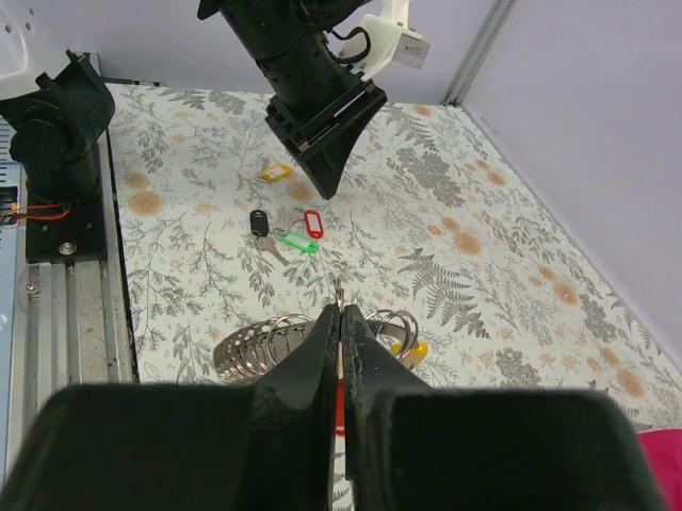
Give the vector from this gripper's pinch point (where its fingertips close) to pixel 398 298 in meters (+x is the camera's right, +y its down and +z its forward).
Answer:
(0.068, 0.030, 0.378)

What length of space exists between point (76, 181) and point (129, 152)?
12.0cm

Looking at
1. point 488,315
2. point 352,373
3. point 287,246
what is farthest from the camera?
point 488,315

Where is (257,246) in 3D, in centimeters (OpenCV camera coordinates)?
(-10.6, -1.7, 50.9)

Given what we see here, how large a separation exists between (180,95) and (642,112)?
0.719 meters

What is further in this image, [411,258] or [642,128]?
[642,128]

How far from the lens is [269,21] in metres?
0.301

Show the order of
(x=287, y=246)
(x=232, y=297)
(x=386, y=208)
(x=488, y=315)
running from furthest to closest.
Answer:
(x=386, y=208)
(x=488, y=315)
(x=287, y=246)
(x=232, y=297)

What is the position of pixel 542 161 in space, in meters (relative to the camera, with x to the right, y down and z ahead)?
(0.383, -0.192, 0.801)

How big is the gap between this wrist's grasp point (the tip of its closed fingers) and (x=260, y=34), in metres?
0.252

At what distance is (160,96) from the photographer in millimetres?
630

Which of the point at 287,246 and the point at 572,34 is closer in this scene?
the point at 287,246

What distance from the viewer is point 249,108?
679mm

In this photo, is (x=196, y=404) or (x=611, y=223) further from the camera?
(x=611, y=223)

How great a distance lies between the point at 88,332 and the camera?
0.385 m

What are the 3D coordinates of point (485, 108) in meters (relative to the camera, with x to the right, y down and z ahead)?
(0.309, -0.335, 0.912)

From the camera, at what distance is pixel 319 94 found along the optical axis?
0.354m

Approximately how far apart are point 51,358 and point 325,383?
0.383m

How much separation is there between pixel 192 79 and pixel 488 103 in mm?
607

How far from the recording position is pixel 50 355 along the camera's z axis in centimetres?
36.2

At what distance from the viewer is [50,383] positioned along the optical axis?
34.9 cm

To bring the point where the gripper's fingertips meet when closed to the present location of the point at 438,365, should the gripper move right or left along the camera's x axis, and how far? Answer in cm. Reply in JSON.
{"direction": "right", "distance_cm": 10.9}

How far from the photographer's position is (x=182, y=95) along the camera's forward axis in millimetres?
647

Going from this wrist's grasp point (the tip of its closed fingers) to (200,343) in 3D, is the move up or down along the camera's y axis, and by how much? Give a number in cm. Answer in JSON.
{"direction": "down", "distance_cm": 6.4}

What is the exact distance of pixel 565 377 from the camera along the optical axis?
531 mm

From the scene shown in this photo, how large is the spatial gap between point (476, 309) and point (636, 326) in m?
0.294

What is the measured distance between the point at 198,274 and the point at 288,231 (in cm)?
13.0
